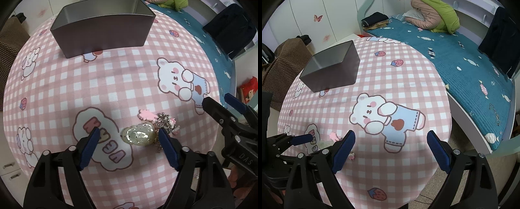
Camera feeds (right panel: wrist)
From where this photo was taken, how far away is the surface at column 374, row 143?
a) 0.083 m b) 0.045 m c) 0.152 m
c
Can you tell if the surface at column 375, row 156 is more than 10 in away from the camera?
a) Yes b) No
b
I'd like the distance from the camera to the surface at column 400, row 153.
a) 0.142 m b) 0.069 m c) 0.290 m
a
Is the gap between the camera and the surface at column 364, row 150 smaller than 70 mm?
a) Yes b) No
b
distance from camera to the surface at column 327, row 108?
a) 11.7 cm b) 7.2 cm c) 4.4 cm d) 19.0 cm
d
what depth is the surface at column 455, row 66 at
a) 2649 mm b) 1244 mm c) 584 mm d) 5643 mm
c
